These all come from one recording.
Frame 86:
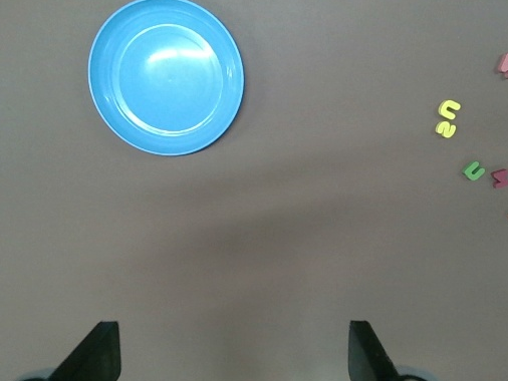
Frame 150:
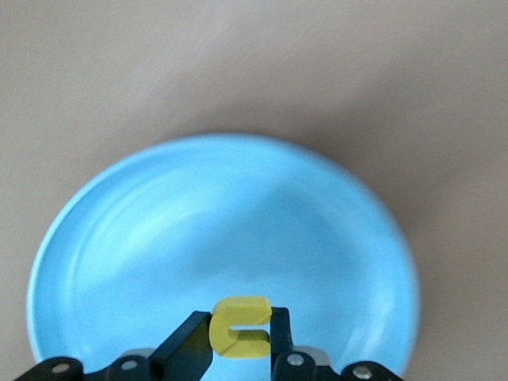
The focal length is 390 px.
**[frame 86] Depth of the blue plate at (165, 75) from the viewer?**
50.8 centimeters

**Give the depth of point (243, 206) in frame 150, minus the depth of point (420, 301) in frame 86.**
-41.1 centimeters

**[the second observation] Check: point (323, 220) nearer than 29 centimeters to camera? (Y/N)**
Y

